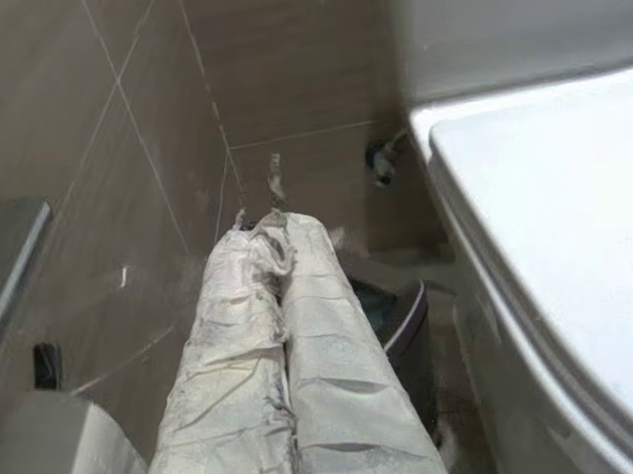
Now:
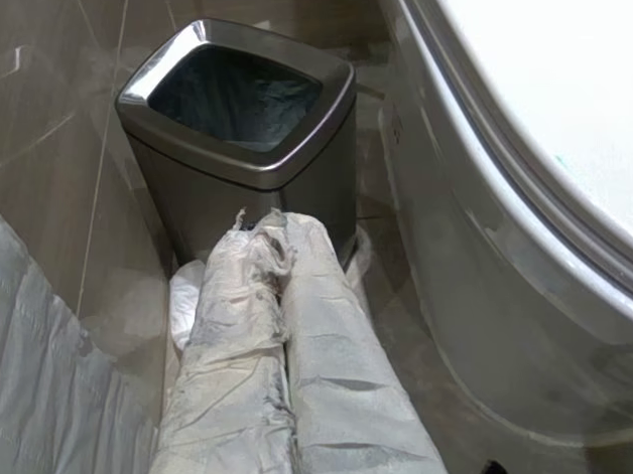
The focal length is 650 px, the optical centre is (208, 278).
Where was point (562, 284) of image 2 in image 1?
out of view
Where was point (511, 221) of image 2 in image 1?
[580, 439]
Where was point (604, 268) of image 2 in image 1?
out of view
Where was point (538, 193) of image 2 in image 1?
[600, 415]
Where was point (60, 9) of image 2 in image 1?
[165, 243]
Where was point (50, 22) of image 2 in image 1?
[157, 255]
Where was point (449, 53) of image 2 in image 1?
[505, 284]
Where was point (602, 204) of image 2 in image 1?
out of view
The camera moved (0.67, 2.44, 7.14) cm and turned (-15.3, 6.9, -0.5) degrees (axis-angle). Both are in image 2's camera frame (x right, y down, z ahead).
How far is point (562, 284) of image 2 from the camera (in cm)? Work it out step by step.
Match in image 1: out of view, so can't triangulate
Depth by eye ≈ 37.9 cm
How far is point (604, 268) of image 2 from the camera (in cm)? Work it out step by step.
Match in image 1: out of view, so can't triangulate
Depth by eye ≈ 34.8 cm
